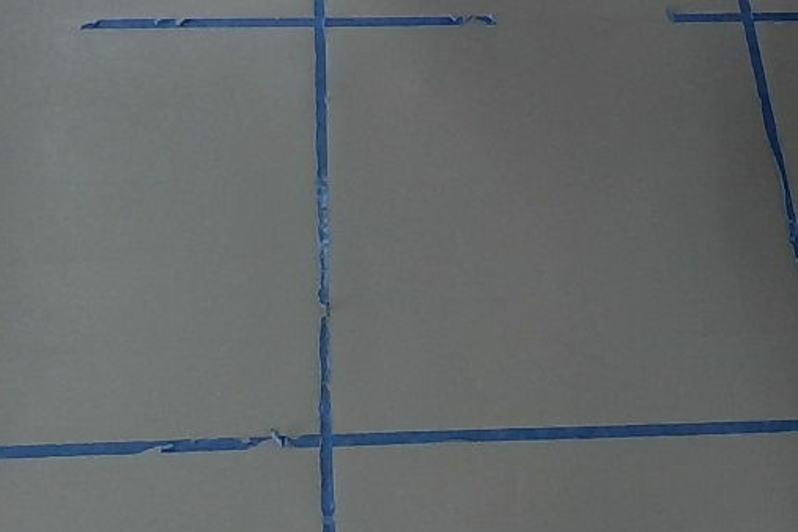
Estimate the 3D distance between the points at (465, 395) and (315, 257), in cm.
17.0
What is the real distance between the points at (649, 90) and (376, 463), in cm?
42.6
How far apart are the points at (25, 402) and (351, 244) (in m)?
0.286
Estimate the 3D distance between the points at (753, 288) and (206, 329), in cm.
45.2
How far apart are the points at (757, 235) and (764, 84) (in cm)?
16.1
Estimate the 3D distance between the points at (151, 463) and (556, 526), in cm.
30.8
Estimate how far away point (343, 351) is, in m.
0.865
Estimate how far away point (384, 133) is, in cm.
95.5
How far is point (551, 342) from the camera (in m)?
0.881
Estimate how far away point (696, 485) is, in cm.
83.7
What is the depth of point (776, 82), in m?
0.994
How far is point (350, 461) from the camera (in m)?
0.828
